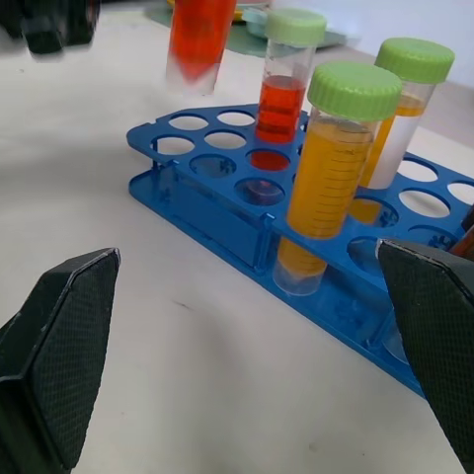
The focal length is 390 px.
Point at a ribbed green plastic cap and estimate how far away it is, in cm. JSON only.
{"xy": [422, 61], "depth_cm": 18.9}
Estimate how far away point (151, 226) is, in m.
0.26
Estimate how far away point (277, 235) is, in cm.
21.1
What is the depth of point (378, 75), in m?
0.16
